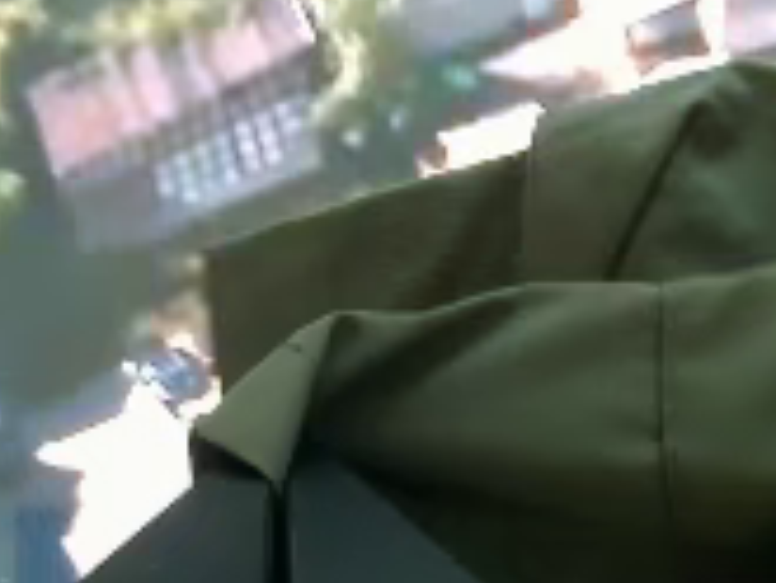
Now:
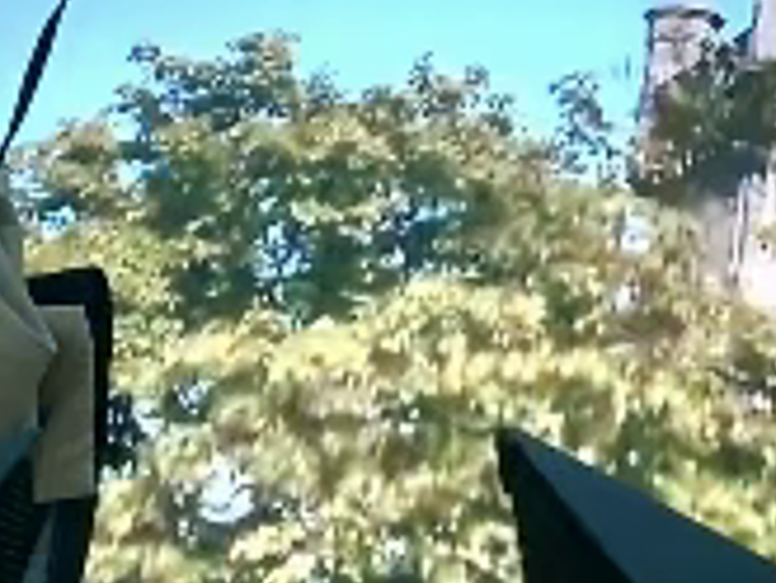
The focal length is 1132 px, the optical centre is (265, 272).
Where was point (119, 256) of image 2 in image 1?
out of view
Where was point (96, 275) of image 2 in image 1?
out of view
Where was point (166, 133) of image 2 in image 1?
out of view
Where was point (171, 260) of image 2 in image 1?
out of view
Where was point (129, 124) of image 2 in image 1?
out of view
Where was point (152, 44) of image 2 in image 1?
out of view
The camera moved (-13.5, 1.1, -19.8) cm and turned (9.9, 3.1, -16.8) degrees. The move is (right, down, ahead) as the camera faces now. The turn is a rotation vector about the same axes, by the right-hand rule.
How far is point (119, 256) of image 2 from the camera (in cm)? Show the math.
In image 1: out of view, so can't triangulate
Depth ~ 56.3 cm
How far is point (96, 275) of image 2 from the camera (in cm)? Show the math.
In image 1: out of view, so can't triangulate
Depth ~ 55.5 cm
